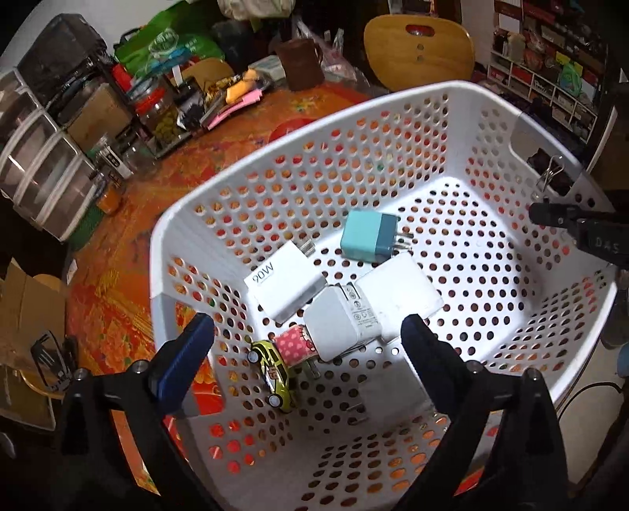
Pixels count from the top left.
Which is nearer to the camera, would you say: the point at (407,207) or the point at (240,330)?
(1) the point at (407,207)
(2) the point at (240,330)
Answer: 2
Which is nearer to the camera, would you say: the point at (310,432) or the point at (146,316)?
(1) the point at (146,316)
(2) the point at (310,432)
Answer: 2
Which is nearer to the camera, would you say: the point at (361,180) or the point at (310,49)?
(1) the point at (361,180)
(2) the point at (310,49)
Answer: 1
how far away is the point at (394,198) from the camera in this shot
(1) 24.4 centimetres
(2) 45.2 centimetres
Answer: 1
